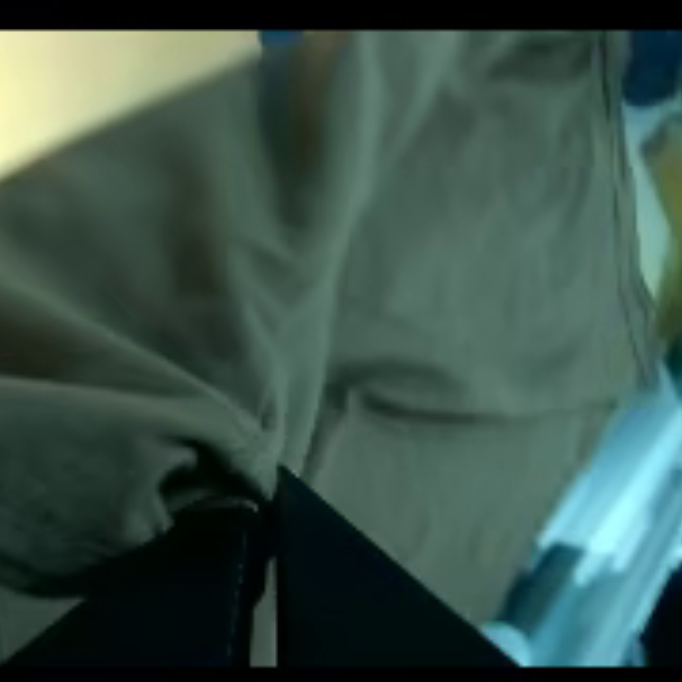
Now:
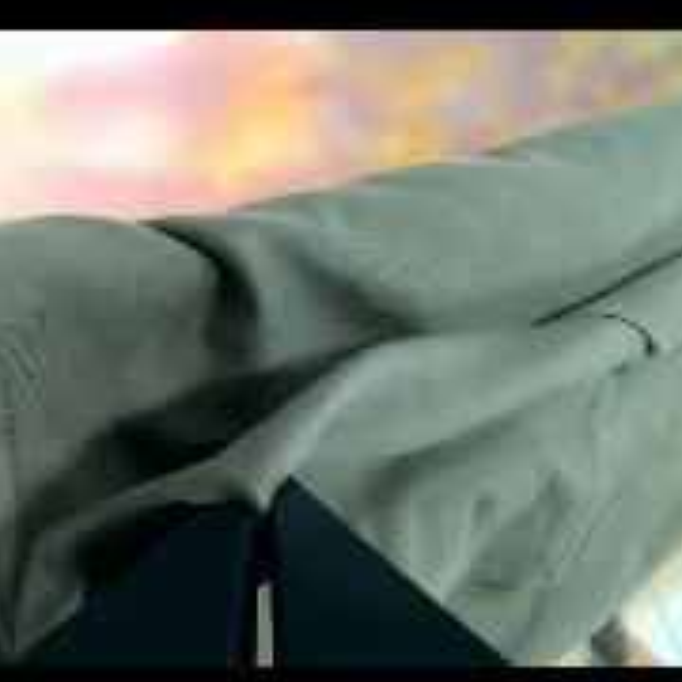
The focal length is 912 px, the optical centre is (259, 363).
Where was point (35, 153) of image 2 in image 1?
out of view
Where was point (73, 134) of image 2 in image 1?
out of view
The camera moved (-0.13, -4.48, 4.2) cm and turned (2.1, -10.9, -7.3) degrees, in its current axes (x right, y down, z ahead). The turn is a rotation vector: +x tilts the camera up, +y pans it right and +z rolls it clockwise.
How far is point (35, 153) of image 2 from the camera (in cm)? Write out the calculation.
Match in image 1: out of view, so can't triangulate
Estimated depth ≈ 18.7 cm
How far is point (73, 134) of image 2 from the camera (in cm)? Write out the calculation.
Match in image 1: out of view, so can't triangulate
Estimated depth ≈ 19.2 cm
